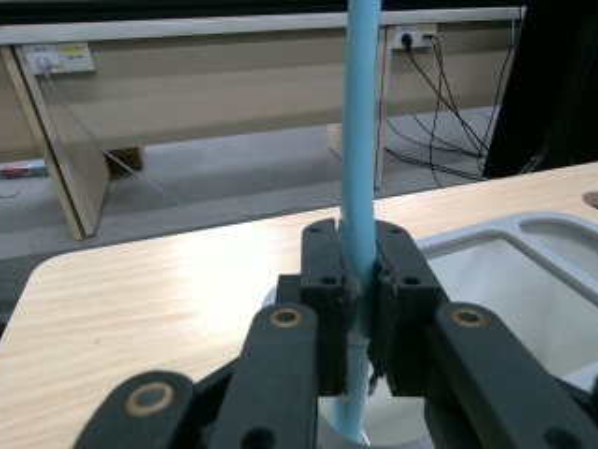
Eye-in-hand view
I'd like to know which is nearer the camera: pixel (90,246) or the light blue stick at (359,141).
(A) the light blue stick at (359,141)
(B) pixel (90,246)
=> (A)
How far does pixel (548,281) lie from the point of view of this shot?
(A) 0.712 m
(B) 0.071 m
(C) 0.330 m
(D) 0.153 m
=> (D)
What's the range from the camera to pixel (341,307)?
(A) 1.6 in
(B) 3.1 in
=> (B)
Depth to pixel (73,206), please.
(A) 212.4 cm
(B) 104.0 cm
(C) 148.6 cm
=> (C)
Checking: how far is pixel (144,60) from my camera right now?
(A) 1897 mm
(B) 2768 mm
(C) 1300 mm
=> (C)
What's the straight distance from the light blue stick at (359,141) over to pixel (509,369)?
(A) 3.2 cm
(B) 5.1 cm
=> (B)
